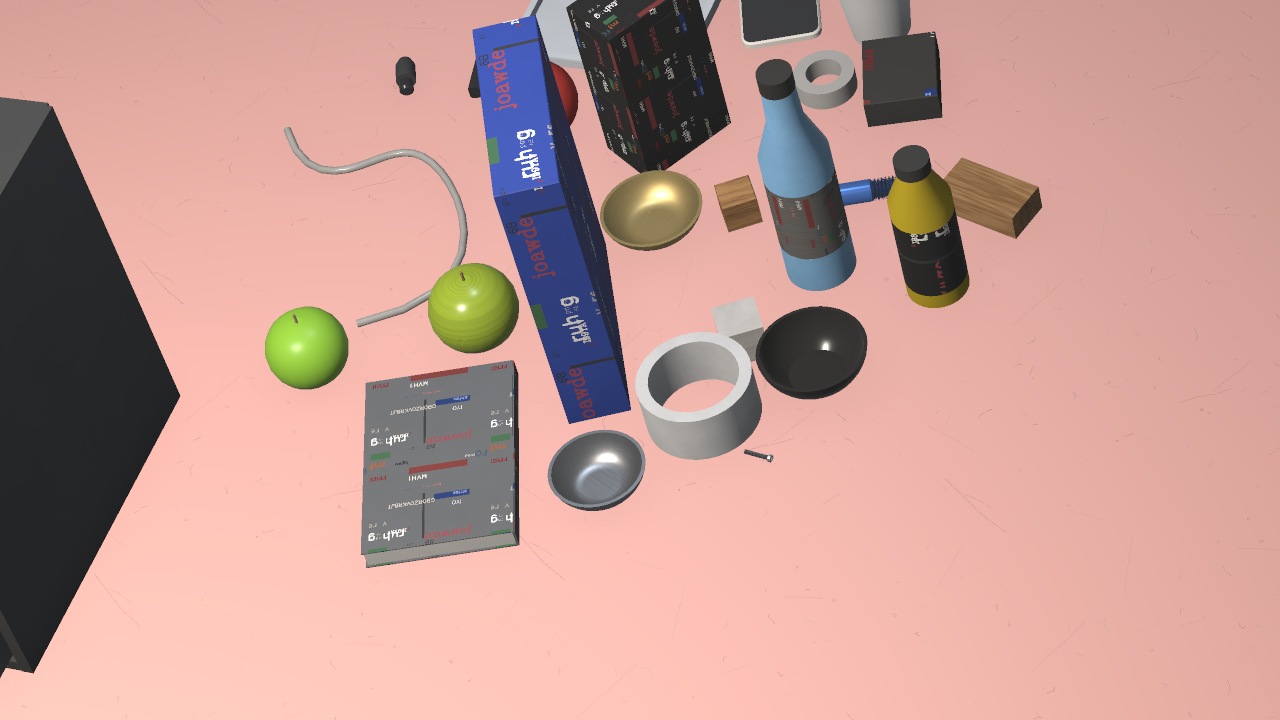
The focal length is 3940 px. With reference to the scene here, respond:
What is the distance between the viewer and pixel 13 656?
10.538ft

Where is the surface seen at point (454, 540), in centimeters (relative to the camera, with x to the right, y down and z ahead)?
(-15.0, 14.6, 318.9)

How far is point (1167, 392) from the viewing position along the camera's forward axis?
316.4 centimetres

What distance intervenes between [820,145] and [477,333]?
0.333 metres

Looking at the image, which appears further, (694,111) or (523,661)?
(694,111)

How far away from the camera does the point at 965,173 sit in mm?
3334

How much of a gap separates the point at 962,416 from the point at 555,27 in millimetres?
629

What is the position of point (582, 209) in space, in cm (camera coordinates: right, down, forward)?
(-4.7, -12.3, 322.9)

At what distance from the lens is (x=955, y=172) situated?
3.337 meters

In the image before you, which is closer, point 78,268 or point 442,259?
point 78,268

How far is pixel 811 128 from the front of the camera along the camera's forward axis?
3.206m

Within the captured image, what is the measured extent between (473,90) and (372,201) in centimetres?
14.5

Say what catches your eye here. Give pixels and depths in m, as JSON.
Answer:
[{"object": "block", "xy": [993, 198], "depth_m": 3.308}, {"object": "cube", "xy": [738, 203], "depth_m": 3.357}]

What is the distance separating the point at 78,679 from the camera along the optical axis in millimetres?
3197

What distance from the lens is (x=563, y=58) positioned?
11.646 ft

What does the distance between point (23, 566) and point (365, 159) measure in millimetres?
557

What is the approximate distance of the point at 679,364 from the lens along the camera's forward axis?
3254 millimetres

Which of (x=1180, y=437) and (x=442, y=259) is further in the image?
(x=442, y=259)
